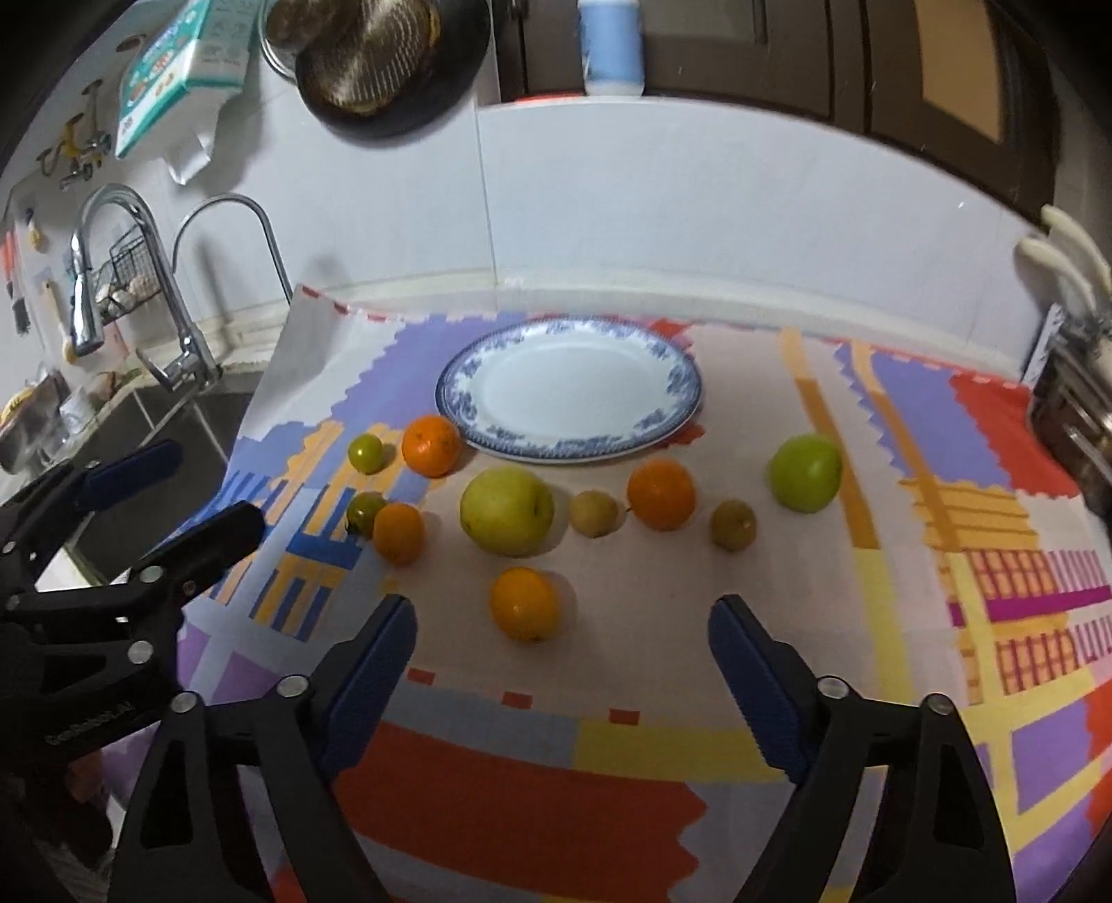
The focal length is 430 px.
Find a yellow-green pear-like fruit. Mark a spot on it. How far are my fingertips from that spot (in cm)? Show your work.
Where the fingertips would meet: pixel (566, 595), depth ≈ 12.9 cm
Yellow-green pear-like fruit: pixel (507, 510), depth ≈ 21.3 cm
Forward = object depth − fingertip depth = 21.3 − 12.9 = 8.4 cm
Right of the fingertips ≈ -2.9 cm
Down from the fingertips ≈ -2.0 cm
Total distance = √(forward² + right² + down²) = √(8.4² + (-2.9)² + (-2.0)²) = 9.1 cm
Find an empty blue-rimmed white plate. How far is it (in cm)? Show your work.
Location: (684, 388)
Edge pixels: (435, 390), (702, 390)
Size in the image = 702 − 435 = 267 px
Physical size ≈ 22.0 cm
Depth = focal length × physical size / size in the image = 430 × 22.0 / 267 = 35.4 cm
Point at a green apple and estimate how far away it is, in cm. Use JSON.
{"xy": [805, 471], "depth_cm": 22.5}
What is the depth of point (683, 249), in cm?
37.7
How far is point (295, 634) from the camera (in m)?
0.205
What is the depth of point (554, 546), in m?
0.244
